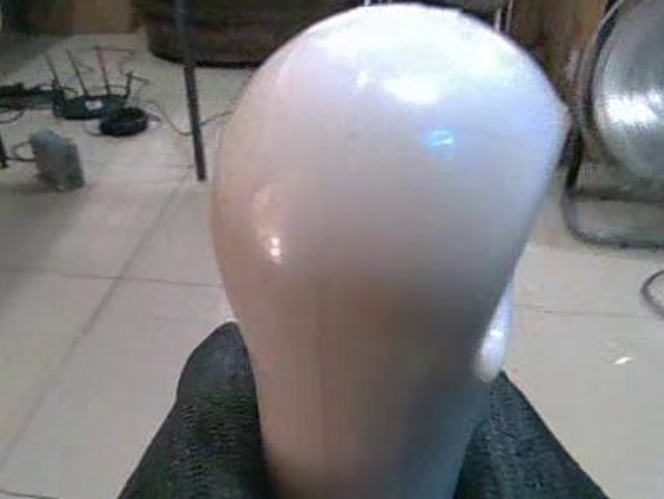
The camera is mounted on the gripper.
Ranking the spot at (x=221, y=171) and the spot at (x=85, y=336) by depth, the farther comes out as the spot at (x=85, y=336).
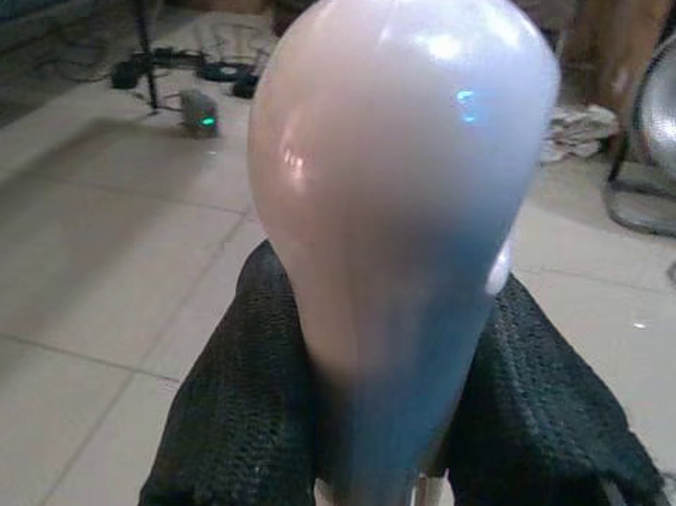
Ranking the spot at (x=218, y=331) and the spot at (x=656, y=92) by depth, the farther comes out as the spot at (x=656, y=92).
